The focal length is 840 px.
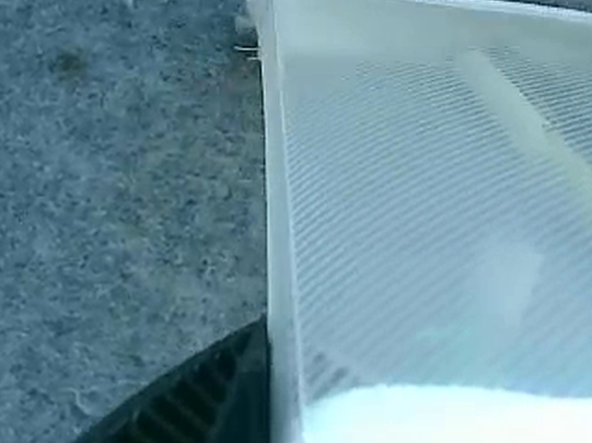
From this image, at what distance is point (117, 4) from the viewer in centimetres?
28.8

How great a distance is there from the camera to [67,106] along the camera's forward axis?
284 mm

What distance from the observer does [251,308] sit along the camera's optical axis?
0.273 meters

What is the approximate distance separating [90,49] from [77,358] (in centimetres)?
10.4

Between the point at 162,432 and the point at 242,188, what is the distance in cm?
17.4

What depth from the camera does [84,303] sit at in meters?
0.274

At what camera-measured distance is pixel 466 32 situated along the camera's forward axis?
26.7cm

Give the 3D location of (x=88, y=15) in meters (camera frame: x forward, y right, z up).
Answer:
(0.288, -0.071, 0.070)

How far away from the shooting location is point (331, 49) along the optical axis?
25.7 centimetres

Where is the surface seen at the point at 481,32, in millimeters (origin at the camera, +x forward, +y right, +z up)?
(268, 59, 60)

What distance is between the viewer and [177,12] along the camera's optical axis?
0.942ft

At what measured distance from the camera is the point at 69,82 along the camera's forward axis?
285 millimetres

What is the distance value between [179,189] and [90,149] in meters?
0.033

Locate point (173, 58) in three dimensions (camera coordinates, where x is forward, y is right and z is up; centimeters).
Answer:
(28.5, -4.2, 5.5)

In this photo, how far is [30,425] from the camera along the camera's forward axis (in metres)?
0.269
